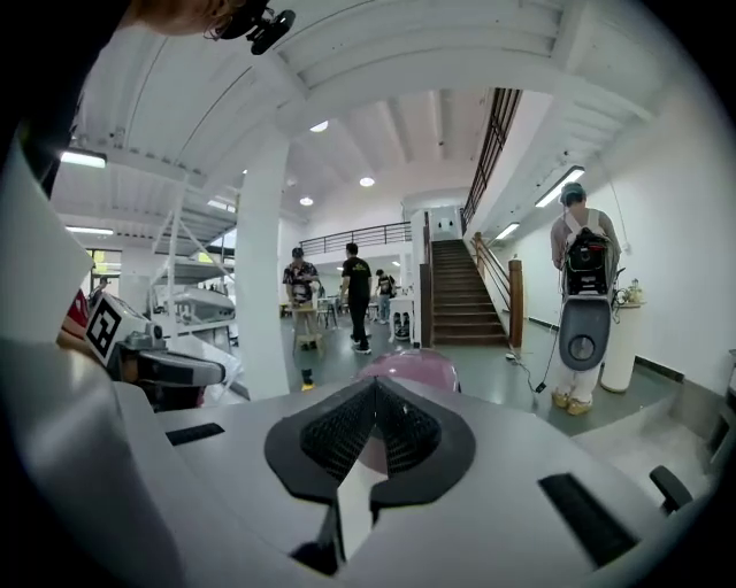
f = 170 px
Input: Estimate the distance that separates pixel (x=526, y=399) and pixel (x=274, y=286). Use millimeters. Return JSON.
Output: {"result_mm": 2243}
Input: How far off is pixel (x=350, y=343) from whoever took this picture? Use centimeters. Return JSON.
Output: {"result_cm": 305.0}
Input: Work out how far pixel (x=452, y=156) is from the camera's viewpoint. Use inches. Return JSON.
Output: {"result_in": 213.3}
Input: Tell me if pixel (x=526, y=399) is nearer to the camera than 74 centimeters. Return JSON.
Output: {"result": false}
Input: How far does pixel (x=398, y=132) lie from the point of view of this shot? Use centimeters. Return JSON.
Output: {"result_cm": 445.9}
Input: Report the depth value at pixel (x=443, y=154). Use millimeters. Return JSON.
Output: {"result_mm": 5334}
